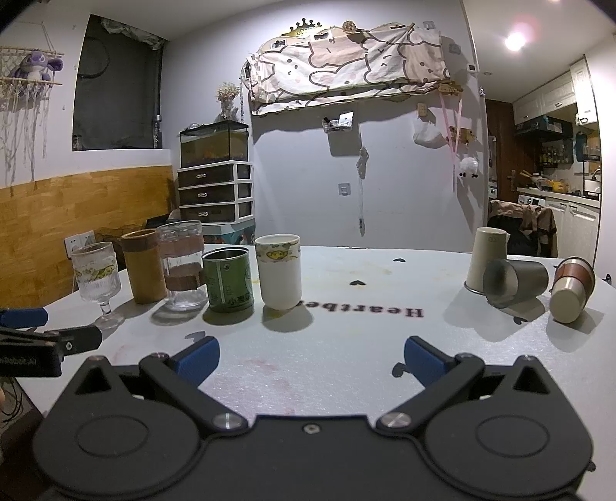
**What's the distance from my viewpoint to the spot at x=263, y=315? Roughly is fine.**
39cm

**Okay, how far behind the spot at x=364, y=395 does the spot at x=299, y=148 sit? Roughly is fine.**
103cm

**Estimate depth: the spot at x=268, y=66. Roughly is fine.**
114cm

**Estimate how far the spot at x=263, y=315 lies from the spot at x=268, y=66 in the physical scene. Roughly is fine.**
130cm

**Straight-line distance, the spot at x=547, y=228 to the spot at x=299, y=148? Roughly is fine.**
130cm

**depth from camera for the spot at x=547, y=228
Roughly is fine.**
107cm

